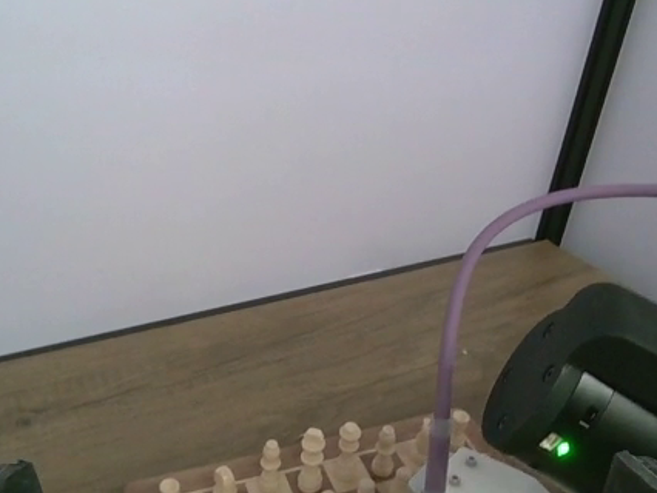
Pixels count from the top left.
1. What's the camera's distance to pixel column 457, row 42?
719mm from the camera.
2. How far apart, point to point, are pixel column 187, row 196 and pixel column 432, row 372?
I'd say 311mm.
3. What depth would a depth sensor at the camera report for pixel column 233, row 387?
566mm.
